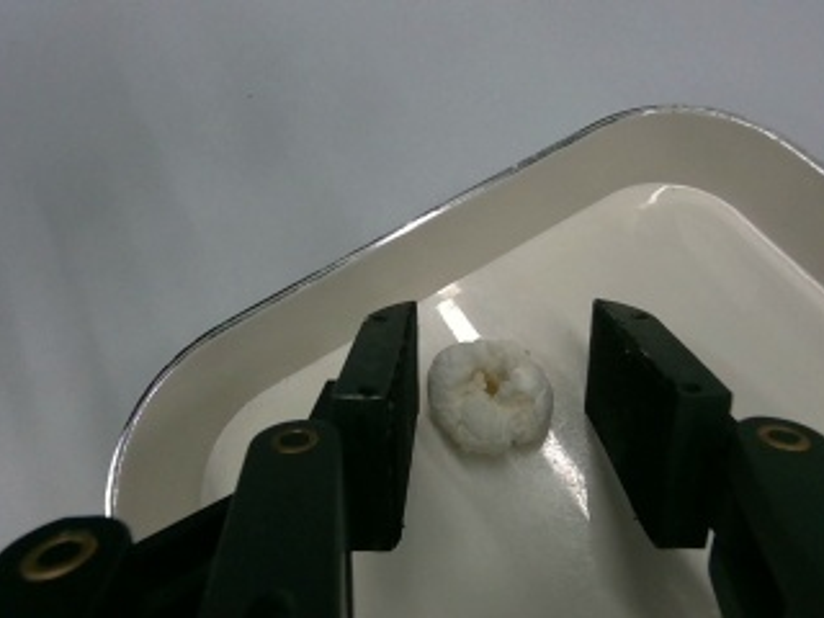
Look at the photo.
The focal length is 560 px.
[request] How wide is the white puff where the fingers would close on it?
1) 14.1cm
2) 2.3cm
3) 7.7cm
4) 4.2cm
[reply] 2
